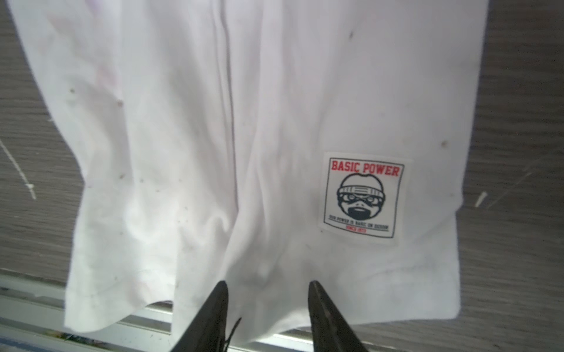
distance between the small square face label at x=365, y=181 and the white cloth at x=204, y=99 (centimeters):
8.8
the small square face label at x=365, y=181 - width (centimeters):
4.0
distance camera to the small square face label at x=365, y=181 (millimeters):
97
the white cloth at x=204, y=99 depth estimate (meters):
0.098
